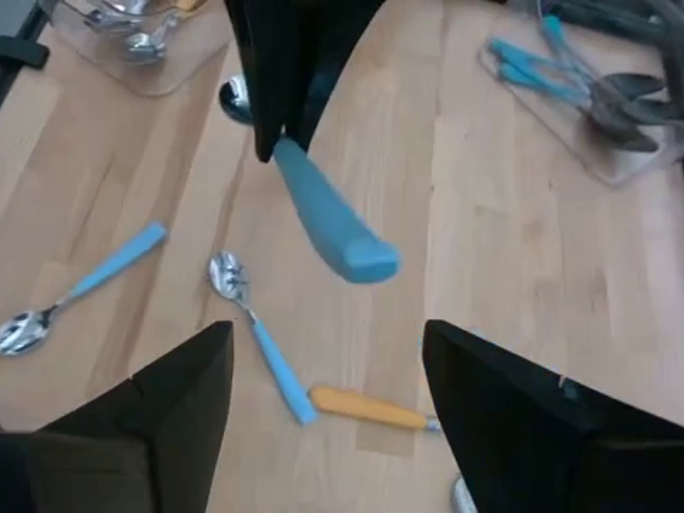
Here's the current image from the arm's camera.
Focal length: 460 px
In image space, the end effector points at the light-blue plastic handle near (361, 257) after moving up.
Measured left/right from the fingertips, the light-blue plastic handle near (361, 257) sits 0.007 meters to the right.
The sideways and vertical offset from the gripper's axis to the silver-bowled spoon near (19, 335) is 0.209 meters to the left and 0.118 meters down.
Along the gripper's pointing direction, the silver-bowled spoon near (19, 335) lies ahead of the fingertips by 0.205 meters.
